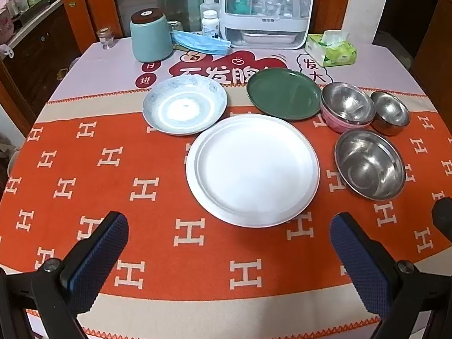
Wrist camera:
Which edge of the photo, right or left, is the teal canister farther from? Right
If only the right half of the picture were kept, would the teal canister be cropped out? Yes
